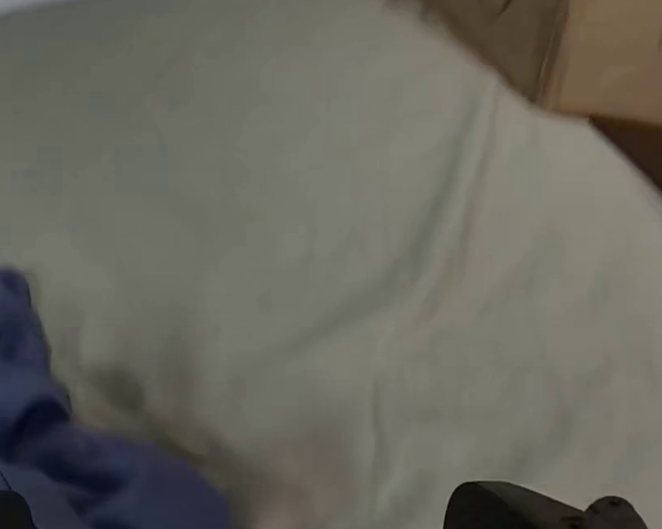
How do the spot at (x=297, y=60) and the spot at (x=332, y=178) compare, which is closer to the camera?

The spot at (x=332, y=178)

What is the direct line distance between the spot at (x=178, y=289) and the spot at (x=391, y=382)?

123 millimeters

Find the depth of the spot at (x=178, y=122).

366 millimeters

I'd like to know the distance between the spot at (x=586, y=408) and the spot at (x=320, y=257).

168 millimeters

